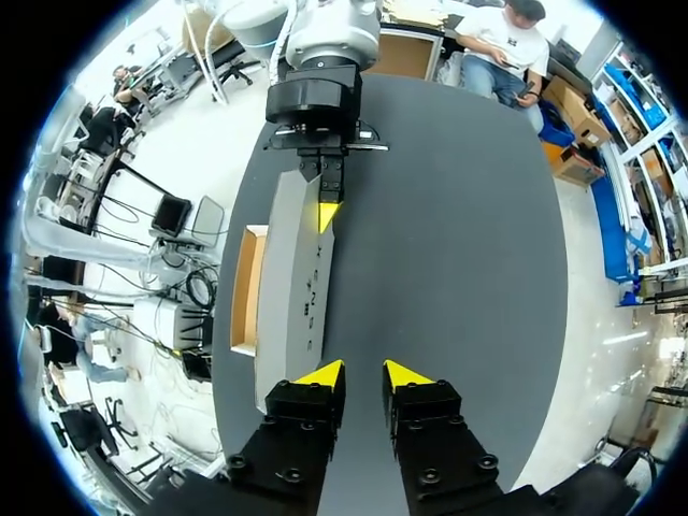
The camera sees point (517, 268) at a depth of 347 mm.
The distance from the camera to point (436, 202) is 364 mm.
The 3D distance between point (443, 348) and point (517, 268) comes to 206 mm.
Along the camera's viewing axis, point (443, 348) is 331 mm out.
